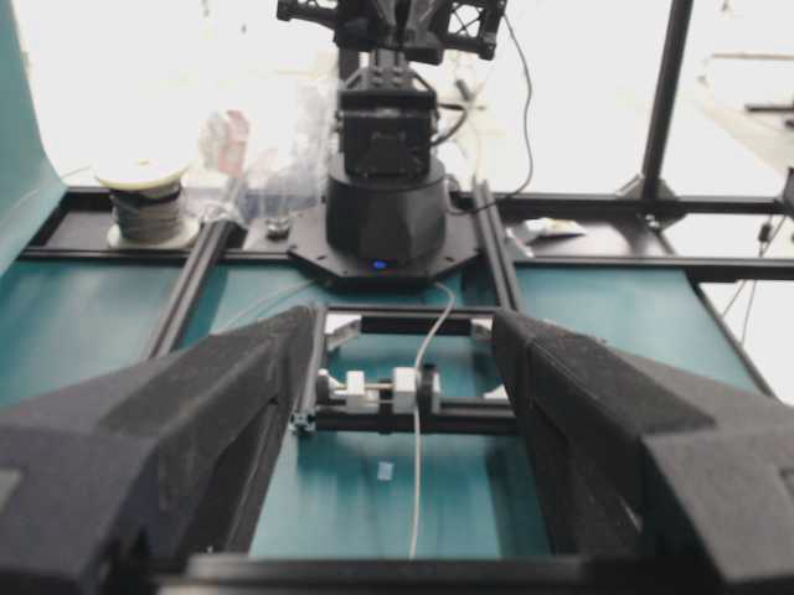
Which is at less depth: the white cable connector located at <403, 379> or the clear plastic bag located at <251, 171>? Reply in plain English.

The white cable connector is closest.

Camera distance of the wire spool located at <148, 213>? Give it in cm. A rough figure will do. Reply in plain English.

About 81 cm.

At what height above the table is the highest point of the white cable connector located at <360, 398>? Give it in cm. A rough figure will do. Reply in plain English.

It reaches 5 cm.

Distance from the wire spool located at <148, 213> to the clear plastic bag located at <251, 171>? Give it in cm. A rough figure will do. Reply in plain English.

~13 cm

